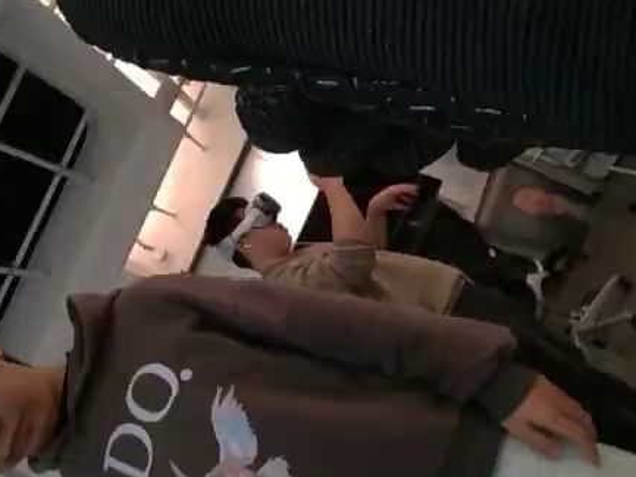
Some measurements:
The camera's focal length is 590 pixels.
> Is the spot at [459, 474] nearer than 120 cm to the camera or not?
Yes.
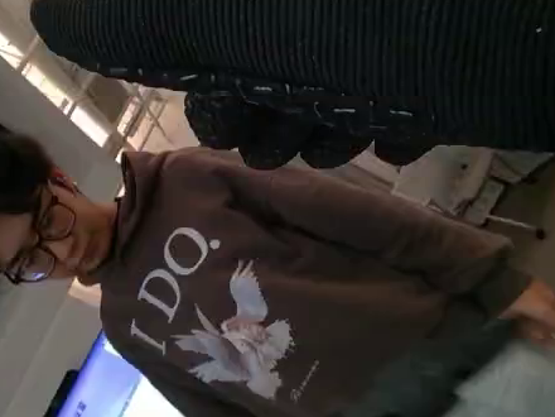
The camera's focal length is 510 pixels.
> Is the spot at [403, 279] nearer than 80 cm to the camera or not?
Yes.
